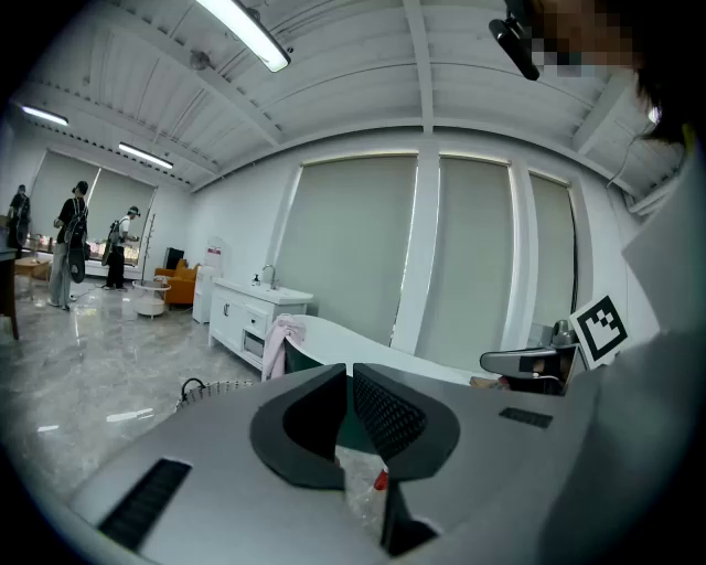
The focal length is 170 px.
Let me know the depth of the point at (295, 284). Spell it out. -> One hundred ninety-one centimetres.
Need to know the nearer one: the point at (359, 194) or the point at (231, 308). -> The point at (231, 308).
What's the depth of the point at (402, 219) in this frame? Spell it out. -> One hundred fifty-three centimetres.
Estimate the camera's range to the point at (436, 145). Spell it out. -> One hundred thirty-three centimetres.
